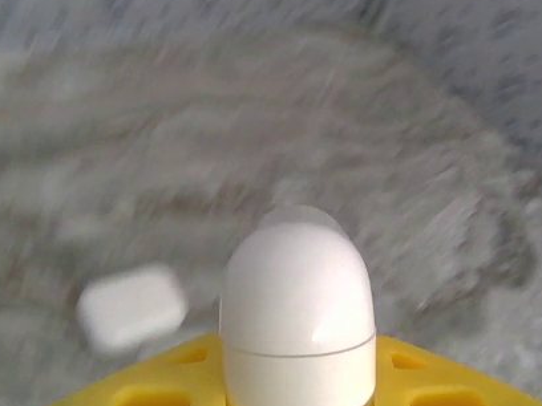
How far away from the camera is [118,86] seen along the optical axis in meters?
0.48

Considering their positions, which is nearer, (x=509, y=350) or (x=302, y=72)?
(x=509, y=350)

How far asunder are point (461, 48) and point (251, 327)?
30.54 inches

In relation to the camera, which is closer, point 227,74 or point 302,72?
point 227,74

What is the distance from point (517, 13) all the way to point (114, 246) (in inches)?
24.18

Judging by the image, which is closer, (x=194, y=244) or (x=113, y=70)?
(x=194, y=244)

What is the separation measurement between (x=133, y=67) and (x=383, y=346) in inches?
18.56

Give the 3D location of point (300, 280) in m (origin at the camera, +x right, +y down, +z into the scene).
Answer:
(0.004, 0.011, 0.074)

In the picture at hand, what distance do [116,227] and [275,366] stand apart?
1.059 feet

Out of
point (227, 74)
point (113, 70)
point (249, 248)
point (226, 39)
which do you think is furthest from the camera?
point (226, 39)

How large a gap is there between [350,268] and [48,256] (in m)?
0.31

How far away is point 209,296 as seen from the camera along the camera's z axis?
36.3 centimetres

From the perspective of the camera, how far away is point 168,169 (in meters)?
0.43

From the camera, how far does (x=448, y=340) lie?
409 millimetres

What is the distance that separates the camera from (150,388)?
7.6 centimetres

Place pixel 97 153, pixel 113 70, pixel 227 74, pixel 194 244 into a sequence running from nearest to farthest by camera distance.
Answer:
pixel 194 244 → pixel 97 153 → pixel 113 70 → pixel 227 74

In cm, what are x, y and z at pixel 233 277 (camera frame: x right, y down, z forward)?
(-0.6, 1.1, 7.9)

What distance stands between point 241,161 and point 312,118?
121 mm

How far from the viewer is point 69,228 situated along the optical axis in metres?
0.36

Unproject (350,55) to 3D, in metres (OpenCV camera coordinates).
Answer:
(0.106, -0.197, 0.682)

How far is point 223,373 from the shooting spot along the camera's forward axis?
0.08 metres

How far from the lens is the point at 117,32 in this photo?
0.54 metres

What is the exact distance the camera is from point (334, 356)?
71 millimetres
